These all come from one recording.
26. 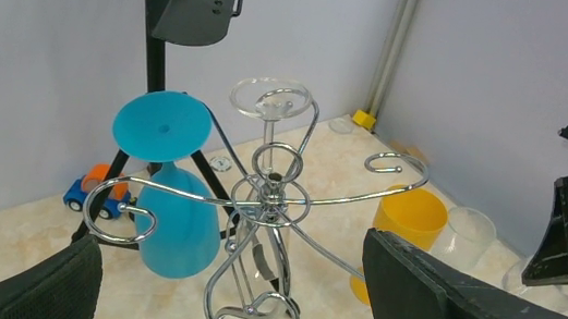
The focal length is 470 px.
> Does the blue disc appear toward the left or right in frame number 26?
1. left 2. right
1
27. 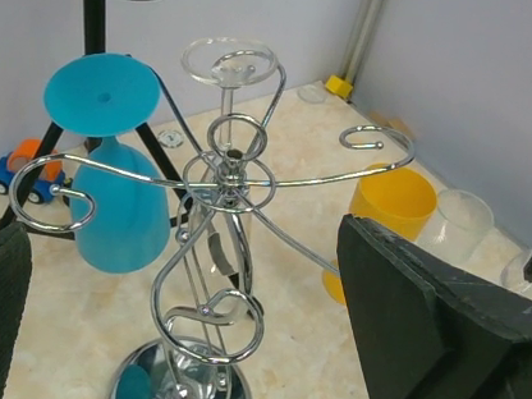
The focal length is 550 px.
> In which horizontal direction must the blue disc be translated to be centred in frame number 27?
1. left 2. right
2
